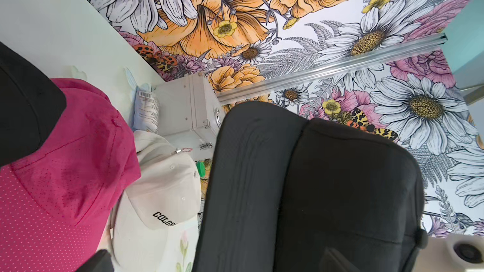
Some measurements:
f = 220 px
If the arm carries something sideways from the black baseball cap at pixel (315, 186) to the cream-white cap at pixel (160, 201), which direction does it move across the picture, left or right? Left.
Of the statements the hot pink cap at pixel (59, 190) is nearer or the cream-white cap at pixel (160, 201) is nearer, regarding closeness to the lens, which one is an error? The cream-white cap is nearer.
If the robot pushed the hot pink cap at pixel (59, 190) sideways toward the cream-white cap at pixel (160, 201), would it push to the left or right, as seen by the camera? Right.
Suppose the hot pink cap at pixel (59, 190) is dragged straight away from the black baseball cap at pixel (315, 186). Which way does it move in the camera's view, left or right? Left.
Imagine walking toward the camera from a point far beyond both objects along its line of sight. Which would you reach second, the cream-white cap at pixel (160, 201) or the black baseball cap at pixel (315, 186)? The black baseball cap.
